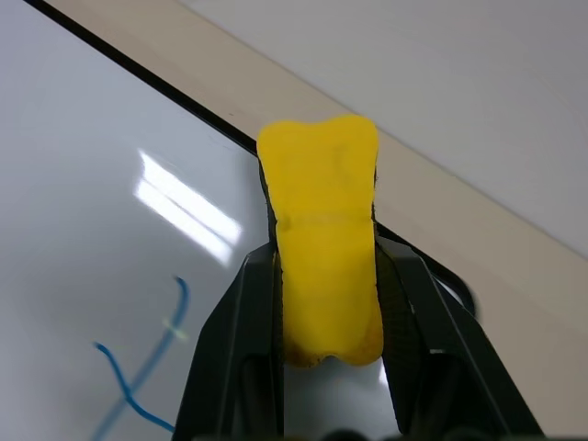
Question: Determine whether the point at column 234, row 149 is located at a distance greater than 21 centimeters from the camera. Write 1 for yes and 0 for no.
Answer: 0

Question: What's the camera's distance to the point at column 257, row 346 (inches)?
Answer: approx. 2.5 inches

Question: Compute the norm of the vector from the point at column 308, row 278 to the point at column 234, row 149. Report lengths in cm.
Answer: approx. 6.7 centimeters

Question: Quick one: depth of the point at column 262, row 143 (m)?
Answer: approx. 0.106 meters

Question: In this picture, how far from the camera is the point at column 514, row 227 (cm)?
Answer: approx. 14.0 centimeters

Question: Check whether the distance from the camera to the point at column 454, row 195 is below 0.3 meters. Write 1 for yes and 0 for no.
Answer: 1

